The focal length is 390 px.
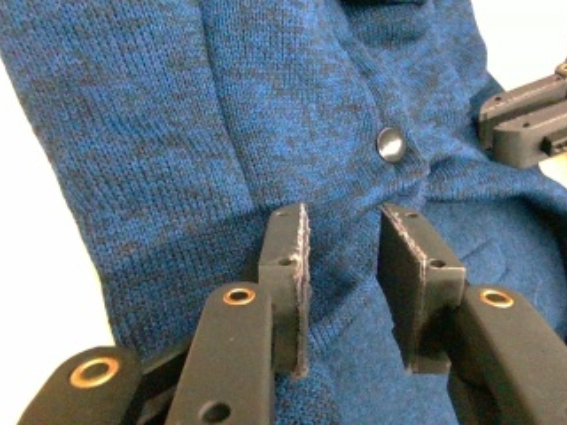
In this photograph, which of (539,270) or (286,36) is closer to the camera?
(286,36)

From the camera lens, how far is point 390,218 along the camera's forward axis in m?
0.090

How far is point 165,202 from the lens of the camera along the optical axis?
9.9 cm

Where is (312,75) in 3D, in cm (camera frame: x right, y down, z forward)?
(0.9, -4.3, 11.9)

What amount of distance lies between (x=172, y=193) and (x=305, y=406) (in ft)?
0.196

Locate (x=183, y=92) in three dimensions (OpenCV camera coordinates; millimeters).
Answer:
(-26, -32, 103)

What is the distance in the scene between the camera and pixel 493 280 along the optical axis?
0.532 ft

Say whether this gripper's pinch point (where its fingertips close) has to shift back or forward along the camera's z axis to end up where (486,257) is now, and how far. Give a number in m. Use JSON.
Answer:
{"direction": "forward", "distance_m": 0.050}

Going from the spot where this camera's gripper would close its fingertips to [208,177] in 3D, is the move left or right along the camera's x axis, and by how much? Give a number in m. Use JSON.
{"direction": "left", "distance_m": 0.037}

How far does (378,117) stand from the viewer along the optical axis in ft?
0.394

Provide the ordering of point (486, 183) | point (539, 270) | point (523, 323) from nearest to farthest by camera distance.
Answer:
point (523, 323)
point (486, 183)
point (539, 270)

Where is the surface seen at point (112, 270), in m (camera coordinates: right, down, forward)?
(-0.041, 0.014, 0.095)

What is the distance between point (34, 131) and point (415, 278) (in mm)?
95

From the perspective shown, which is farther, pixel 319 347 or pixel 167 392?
pixel 319 347

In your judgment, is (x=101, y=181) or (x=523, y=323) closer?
(x=523, y=323)

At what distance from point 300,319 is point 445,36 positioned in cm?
17.3

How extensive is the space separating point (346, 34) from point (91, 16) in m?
0.080

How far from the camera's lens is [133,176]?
9.8cm

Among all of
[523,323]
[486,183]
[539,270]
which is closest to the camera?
[523,323]

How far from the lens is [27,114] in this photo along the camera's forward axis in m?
0.097

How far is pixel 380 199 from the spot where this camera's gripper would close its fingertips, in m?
0.016

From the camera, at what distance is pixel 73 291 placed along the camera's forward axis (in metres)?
0.095

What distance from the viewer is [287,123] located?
115mm

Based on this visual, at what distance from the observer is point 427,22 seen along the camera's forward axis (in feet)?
0.540

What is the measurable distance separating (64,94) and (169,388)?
2.96 inches

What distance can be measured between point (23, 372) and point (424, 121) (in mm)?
154

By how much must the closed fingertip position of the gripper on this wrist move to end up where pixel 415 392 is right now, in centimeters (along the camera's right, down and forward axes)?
(2.4, 4.9, 0.5)
